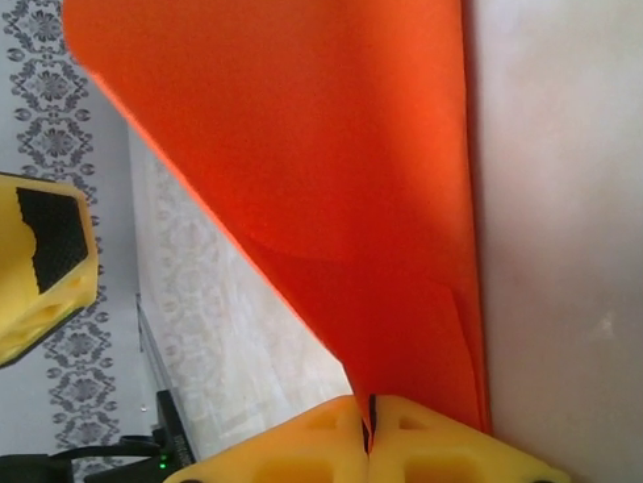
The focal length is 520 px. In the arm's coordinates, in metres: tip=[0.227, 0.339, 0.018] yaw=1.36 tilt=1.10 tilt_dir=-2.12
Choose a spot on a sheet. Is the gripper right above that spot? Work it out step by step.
Sheet: at (316, 144)
Going straight down, the gripper lands at: (421, 409)
Gap right in the image: about 0.001 m
Gap up in the image: about 0.050 m
Image right, in the arm's axes = (cos(yaw), sin(yaw)) = (cos(1.36), sin(1.36)) = (0.209, 0.978)
Image up, in the arm's axes = (-sin(yaw), cos(yaw)) = (-0.978, 0.209)
Move = gap right * image right + gap up * image up = 0.001 * (0.209, 0.978) + 0.050 * (-0.978, 0.209) = (-0.049, 0.011) m
Target = tip + move = (0.227, 0.339) + (-0.049, 0.011) = (0.178, 0.350) m
Length of the move = sqrt((-0.049)^2 + 0.011^2) = 0.050 m
Lined up (within 0.02 m)? 0.050 >= 0.02, so no
